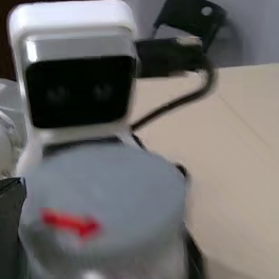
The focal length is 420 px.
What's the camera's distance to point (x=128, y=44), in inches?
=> Roughly 5.6 inches.
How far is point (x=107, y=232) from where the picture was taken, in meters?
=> 0.089 meters.
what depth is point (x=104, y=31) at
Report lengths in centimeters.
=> 14.3 centimeters or so.
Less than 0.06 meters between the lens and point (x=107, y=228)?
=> no
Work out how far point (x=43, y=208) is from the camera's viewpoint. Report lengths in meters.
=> 0.101 meters.
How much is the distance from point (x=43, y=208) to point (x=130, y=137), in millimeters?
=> roughly 83 millimeters
